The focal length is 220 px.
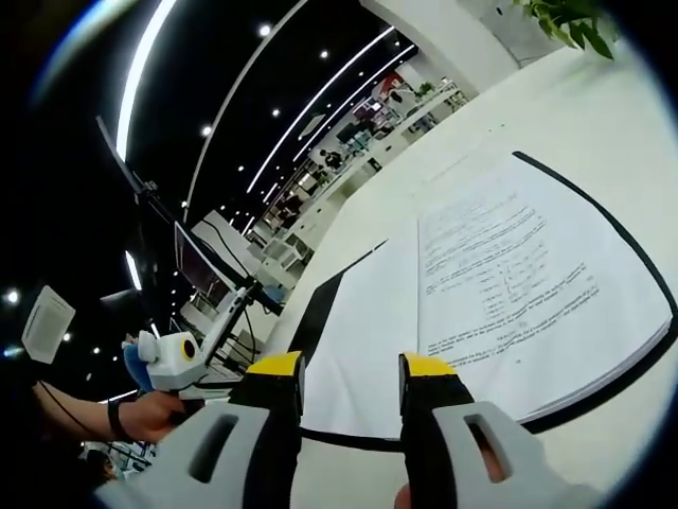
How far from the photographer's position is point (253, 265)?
4.14 meters

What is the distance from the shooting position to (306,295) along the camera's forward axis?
0.54m

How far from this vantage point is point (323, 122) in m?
5.29

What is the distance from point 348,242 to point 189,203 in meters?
4.10

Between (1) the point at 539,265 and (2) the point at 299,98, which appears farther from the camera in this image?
(2) the point at 299,98

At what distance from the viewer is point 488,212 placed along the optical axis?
0.20 m

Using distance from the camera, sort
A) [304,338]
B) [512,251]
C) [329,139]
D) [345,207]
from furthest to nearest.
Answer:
1. [329,139]
2. [345,207]
3. [304,338]
4. [512,251]

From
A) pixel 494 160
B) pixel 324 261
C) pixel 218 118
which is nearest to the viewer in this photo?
pixel 494 160

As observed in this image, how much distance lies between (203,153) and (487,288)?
3.65 metres

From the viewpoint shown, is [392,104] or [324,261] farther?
[392,104]

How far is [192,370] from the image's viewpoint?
0.20 meters

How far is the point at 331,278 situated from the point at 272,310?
312 millimetres

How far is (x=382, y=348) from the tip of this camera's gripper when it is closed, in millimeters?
85

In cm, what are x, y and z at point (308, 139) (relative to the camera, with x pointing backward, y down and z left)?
(-534.2, -321.9, 102.4)

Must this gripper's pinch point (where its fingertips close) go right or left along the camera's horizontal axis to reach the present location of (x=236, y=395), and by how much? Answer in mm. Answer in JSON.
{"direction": "left", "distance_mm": 40}

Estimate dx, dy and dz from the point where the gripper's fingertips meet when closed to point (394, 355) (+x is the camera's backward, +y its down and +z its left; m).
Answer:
(-0.057, 0.023, -0.038)

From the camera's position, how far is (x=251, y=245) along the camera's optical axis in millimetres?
3847

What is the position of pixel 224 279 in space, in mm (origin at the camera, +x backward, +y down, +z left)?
(-471, 47, 289)

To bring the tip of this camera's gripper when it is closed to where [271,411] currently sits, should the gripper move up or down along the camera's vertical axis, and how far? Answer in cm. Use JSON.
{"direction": "up", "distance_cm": 1.8}

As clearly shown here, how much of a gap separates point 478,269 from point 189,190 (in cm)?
434.9

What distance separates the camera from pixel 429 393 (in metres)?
0.07

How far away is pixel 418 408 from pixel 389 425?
0.10 metres

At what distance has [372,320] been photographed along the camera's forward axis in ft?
0.82

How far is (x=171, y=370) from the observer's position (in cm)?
16.4

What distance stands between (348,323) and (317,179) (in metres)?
5.44

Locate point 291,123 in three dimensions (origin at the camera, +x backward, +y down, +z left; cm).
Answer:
(-433.9, -310.8, 126.1)

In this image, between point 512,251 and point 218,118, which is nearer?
point 512,251
